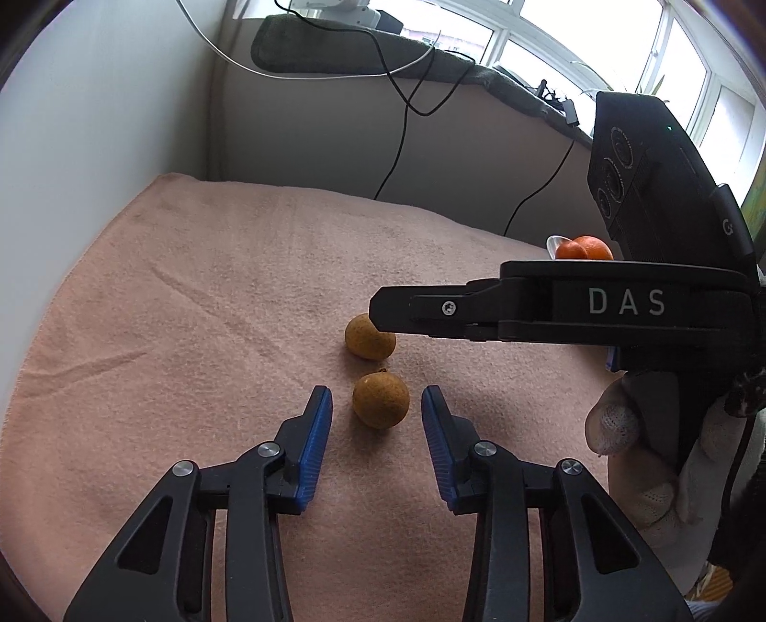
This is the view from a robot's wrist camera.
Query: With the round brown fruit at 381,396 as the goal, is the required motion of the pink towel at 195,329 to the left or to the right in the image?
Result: right
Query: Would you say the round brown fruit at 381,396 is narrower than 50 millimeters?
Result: yes
